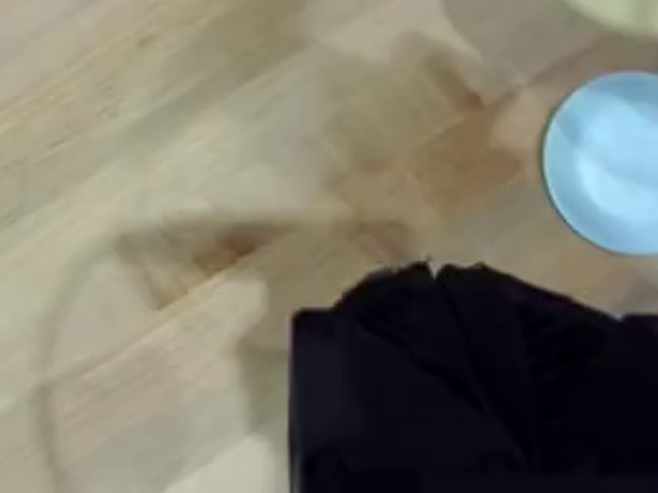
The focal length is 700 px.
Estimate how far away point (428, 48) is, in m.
0.438
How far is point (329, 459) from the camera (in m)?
0.130
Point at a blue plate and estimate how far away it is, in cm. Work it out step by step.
Pixel: (635, 158)
Edges: (635, 71), (635, 254)
Span in pixels = 254 - 71 = 183 px
Real span ≈ 11.3 cm
Depth = focal length × real span / span in pixels = 700 × 11.3 / 183 = 43.2 cm
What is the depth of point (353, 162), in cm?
42.9
